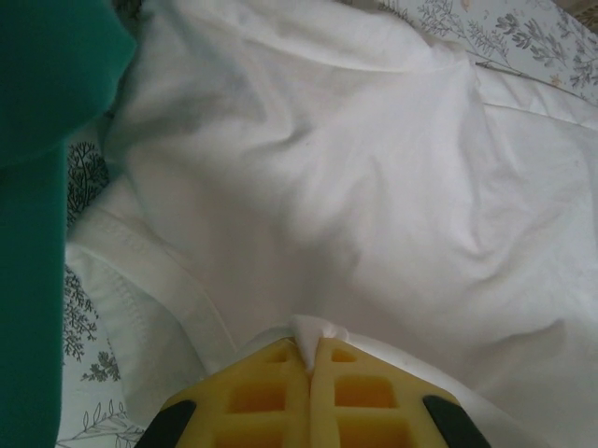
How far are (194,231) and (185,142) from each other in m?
0.04

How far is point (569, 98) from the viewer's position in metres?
0.35

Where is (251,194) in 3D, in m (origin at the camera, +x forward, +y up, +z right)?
(0.194, 0.016, -0.027)

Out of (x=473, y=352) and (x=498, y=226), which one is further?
(x=498, y=226)

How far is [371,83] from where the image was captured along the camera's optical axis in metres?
0.23

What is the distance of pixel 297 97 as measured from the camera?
202 millimetres

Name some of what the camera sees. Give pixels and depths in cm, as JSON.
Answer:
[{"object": "white t-shirt", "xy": [355, 187], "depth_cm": 22.9}]

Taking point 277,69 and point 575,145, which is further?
point 575,145

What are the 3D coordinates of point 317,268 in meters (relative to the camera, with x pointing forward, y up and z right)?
(0.214, -0.026, 0.009)

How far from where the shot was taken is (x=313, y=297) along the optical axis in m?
0.21

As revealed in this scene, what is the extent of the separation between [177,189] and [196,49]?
7.0 centimetres

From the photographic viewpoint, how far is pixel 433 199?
10.32 inches

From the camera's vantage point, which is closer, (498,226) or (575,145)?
(498,226)

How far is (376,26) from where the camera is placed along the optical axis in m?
0.22

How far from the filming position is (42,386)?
2.78 inches

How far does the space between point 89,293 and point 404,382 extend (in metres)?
0.15

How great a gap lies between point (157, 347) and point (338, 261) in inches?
4.32

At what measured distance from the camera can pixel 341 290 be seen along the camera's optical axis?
22.1 cm
